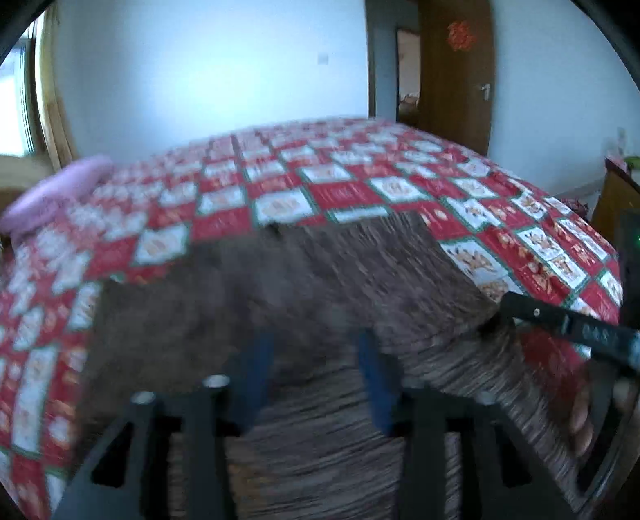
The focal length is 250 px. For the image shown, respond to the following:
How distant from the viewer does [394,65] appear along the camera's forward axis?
10.046 ft

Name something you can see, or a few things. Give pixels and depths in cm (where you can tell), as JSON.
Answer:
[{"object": "brown knitted garment", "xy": [279, 303], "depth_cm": 21.2}, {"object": "brown door", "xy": [459, 70]}, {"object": "folded pink blanket", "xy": [54, 193]}]

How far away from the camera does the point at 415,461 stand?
4.3 centimetres

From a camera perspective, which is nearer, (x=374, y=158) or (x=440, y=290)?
(x=440, y=290)

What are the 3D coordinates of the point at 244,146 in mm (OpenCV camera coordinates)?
(-246, -380, 743)

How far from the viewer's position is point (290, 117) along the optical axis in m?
1.83

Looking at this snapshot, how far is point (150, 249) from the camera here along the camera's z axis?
12.21 inches

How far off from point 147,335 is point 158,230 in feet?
0.75

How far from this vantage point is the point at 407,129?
856mm

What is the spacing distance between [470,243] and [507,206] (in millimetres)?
197

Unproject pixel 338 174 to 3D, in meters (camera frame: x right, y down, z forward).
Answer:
(0.035, -0.161, 0.451)

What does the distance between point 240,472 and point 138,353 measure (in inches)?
5.43

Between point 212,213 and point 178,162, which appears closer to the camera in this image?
point 212,213

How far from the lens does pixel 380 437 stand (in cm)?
12.6

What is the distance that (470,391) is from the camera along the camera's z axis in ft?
0.46

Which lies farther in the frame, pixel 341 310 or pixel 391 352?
pixel 341 310

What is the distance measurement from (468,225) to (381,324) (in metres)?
0.24

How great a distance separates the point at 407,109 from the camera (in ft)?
11.52
